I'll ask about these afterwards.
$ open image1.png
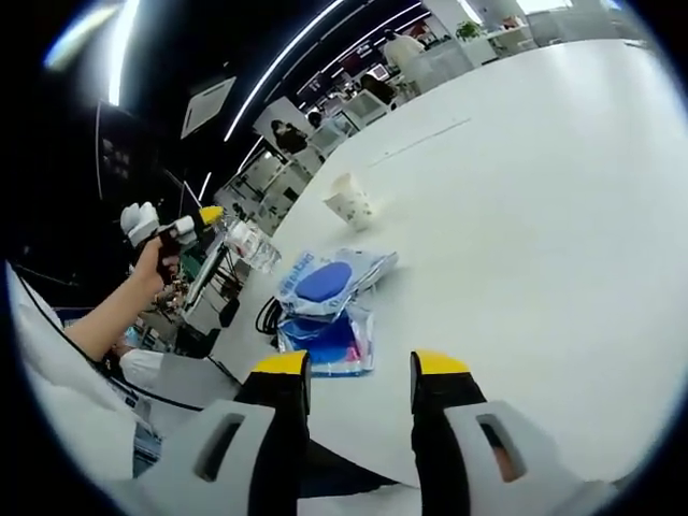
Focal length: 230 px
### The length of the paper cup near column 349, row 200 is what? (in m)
Probably 0.093 metres.

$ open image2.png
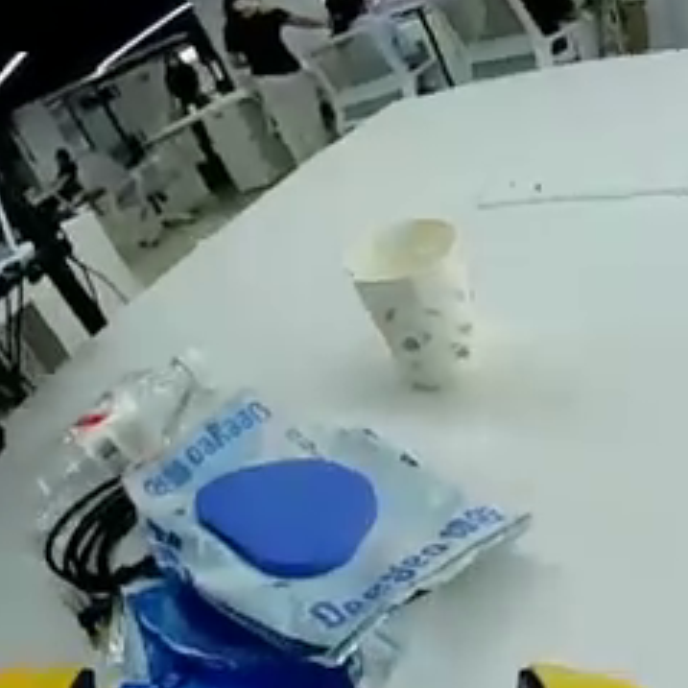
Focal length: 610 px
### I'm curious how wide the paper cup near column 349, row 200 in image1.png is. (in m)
My estimate is 0.053 metres.

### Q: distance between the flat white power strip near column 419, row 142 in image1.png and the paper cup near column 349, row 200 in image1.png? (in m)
Roughly 0.268 metres in a straight line.

